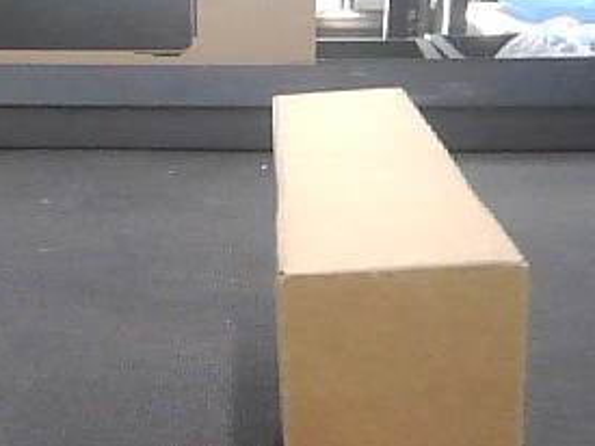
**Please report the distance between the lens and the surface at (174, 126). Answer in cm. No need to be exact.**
98 cm

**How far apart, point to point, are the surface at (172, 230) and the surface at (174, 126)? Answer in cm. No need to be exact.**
25 cm

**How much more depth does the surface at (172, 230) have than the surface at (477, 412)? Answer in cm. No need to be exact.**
51 cm

